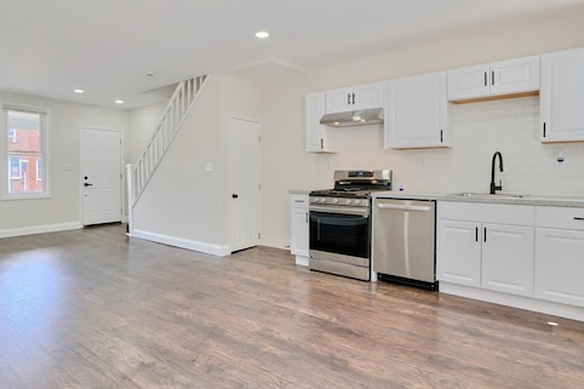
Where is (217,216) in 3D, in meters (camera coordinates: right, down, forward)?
(-1.07, 0.30, 5.16)

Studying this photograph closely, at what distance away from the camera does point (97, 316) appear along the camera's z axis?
9.97 feet

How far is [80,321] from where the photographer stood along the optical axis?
9.65ft

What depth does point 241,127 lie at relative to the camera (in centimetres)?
538

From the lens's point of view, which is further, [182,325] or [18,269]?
[18,269]

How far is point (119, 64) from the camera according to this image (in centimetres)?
477

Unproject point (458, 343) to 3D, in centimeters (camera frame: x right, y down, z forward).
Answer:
(117, 104, 258)

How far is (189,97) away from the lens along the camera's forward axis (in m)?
5.62

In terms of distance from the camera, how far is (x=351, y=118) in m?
4.32

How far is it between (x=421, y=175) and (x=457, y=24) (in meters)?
1.62

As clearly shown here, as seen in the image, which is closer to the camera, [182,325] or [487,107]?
[182,325]

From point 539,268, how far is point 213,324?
2.72 meters

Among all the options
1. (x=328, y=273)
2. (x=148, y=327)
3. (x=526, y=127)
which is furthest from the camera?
(x=328, y=273)

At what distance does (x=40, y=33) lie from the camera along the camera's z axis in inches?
144

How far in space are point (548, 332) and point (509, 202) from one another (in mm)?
1039

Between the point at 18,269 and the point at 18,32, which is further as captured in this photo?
the point at 18,269

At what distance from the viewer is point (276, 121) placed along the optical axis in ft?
18.2

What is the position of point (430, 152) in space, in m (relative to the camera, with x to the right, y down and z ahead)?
(1.59, -0.49, 4.12)

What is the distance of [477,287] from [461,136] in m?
1.58

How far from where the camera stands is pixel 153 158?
6253mm

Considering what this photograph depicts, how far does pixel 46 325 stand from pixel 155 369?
1258 mm

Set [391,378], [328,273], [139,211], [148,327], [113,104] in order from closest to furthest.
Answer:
[391,378]
[148,327]
[328,273]
[139,211]
[113,104]

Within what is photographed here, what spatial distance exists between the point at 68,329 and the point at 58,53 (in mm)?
3335
